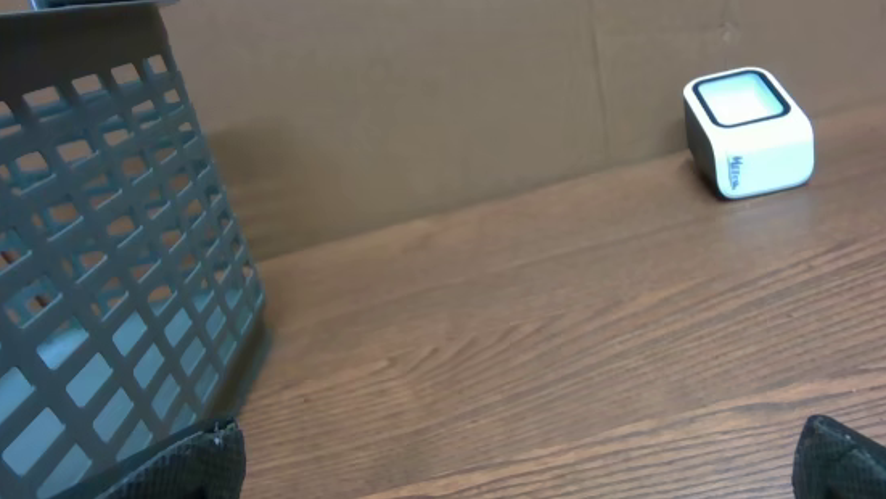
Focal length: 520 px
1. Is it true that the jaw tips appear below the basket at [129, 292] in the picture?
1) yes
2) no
1)
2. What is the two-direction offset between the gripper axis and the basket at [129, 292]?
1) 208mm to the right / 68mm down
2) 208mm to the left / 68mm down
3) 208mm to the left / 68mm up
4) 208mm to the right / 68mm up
2)
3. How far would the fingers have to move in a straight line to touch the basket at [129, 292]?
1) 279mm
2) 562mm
1)
